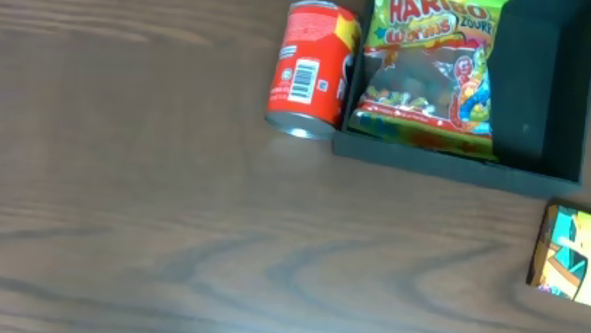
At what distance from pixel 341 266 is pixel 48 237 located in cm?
26.9

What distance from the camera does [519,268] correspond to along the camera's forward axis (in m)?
0.420

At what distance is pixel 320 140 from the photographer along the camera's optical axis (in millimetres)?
453

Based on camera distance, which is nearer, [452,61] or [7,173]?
[452,61]

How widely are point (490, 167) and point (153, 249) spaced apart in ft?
1.004

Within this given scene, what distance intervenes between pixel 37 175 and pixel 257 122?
0.209m

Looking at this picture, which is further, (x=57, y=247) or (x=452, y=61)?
(x=57, y=247)

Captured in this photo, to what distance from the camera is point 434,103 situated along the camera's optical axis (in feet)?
1.360

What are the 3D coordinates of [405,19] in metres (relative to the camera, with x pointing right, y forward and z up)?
(0.102, 0.431, 0.134)

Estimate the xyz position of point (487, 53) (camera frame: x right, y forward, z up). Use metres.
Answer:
(0.174, 0.420, 0.103)

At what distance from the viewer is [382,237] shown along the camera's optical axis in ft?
1.418

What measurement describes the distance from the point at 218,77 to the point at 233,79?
1.4 cm

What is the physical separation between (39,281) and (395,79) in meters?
0.368

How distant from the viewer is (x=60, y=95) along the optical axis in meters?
0.474

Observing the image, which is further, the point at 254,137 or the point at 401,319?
the point at 254,137

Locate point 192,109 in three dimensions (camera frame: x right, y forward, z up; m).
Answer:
(-0.096, 0.465, 0.053)

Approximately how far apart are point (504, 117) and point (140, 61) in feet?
1.170

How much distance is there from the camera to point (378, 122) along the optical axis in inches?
16.45

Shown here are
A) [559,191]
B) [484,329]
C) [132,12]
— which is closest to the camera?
[559,191]

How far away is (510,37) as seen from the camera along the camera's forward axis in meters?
0.461

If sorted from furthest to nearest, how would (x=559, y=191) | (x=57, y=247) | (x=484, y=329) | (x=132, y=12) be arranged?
(x=132, y=12) > (x=57, y=247) > (x=484, y=329) > (x=559, y=191)

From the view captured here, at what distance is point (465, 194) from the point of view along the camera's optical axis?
43.6cm

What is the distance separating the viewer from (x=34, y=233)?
0.450 m
